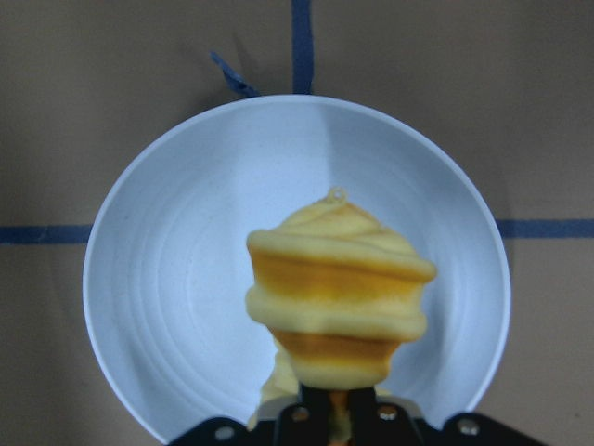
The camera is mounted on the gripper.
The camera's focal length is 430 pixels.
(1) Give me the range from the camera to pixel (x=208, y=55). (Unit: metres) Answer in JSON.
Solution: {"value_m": 0.202}
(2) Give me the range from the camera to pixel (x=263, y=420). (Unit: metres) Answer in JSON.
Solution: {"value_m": 0.120}
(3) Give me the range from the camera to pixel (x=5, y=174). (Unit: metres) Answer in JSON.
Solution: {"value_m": 0.221}
